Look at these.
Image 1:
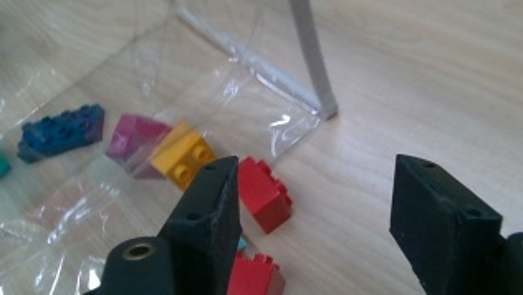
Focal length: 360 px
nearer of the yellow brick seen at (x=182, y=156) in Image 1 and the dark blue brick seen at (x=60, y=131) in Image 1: the yellow brick
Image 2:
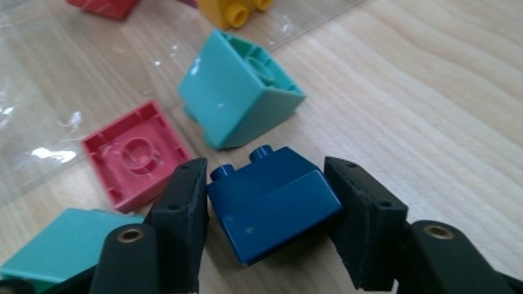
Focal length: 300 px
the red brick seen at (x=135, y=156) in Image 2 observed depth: 0.11 meters
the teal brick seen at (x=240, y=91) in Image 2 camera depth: 0.10 meters
